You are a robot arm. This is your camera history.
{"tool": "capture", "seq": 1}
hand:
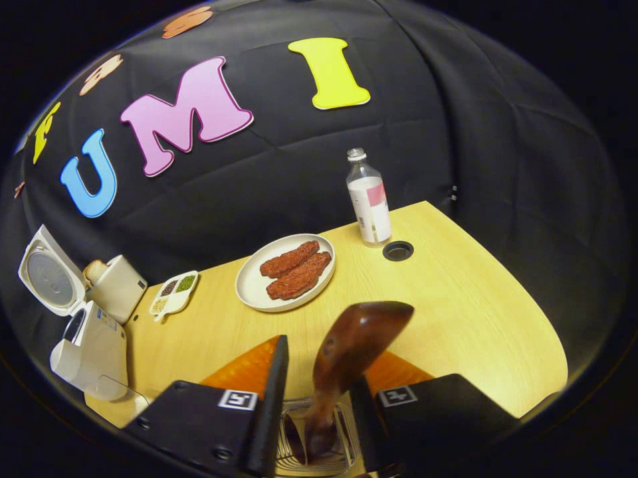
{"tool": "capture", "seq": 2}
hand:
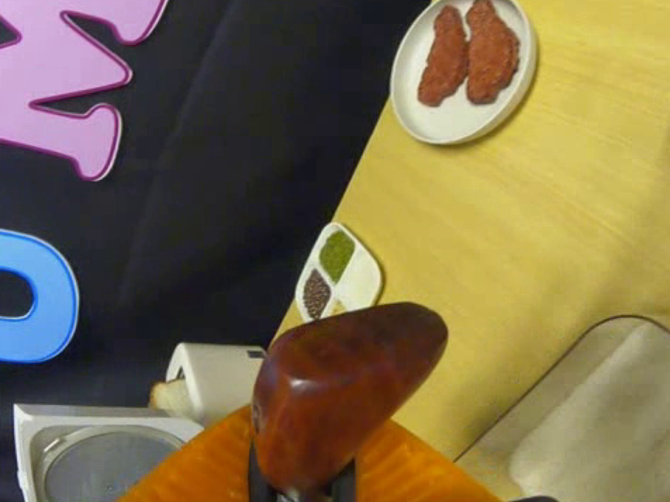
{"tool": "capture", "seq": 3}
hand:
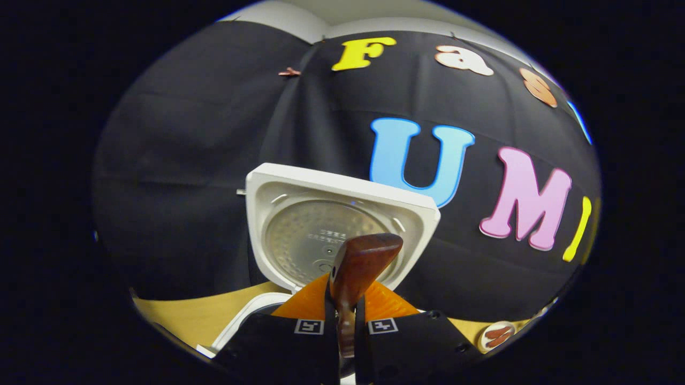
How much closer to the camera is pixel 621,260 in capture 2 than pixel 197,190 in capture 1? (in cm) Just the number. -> 19.5
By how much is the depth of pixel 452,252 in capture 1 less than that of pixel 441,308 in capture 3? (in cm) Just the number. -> 11.5
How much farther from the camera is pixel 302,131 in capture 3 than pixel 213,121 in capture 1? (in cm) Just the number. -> 24.7
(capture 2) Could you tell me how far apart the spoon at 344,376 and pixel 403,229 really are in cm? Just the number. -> 45.0
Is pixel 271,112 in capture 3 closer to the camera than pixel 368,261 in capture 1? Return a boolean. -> False
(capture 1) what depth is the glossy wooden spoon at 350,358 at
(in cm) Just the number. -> 7.1
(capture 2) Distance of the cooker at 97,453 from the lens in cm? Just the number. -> 37.8
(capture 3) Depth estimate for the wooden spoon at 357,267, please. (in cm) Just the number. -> 8.1
